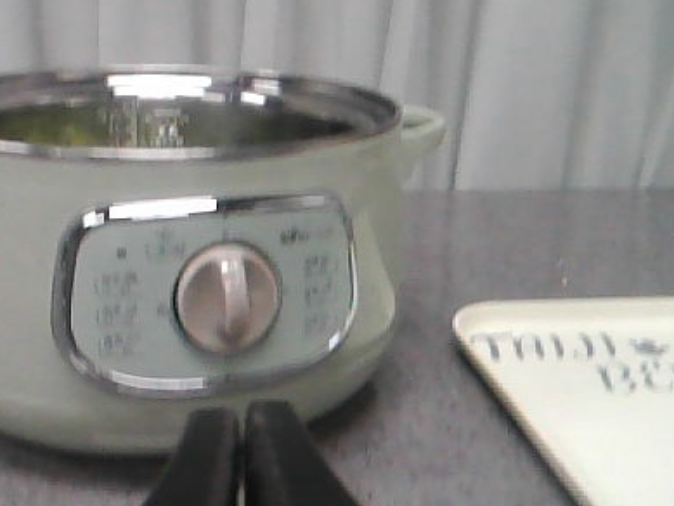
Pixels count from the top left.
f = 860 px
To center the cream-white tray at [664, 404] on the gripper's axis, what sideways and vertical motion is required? right: 20.9 centimetres, down: 15.0 centimetres
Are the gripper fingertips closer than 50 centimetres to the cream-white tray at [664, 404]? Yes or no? yes
